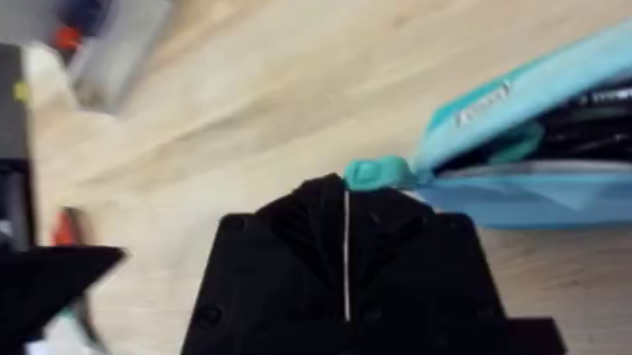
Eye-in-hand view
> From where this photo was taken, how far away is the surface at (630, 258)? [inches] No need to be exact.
9 in
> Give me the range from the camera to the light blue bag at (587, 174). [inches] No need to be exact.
6 in
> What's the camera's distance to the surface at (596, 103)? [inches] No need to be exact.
8 in
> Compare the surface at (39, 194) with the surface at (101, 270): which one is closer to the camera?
the surface at (101, 270)
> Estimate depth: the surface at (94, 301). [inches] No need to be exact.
23 in
